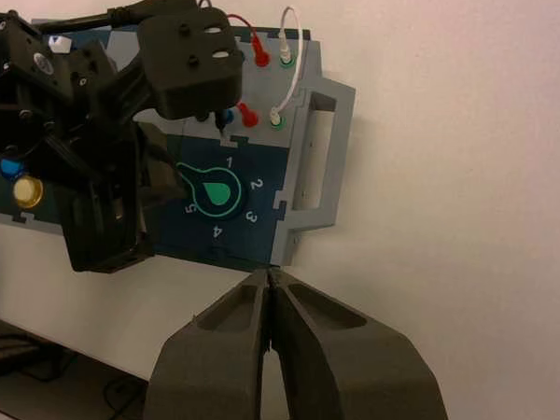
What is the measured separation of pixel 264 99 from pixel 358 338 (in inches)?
11.34

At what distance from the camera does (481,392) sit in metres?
0.364

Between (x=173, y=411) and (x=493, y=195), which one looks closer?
(x=173, y=411)

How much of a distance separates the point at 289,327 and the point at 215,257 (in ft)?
0.754

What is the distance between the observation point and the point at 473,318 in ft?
1.223

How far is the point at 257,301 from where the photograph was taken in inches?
4.24

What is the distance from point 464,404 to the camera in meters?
0.365

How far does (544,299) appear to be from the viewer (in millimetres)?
367

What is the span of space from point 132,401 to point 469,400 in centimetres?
44.1

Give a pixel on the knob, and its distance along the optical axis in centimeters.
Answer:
(213, 189), 31.5 centimeters

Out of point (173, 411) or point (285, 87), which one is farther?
point (285, 87)

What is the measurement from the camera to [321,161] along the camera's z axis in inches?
16.14

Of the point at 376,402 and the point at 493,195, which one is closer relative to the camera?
the point at 376,402

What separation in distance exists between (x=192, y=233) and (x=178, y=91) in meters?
0.177

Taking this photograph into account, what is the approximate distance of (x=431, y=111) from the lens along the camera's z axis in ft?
1.319

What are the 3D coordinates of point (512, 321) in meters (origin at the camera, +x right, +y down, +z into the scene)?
(0.206, 0.099, 0.368)

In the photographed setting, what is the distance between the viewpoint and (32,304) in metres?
0.443

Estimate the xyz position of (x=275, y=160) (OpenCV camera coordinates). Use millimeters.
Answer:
(-4, -42, 333)
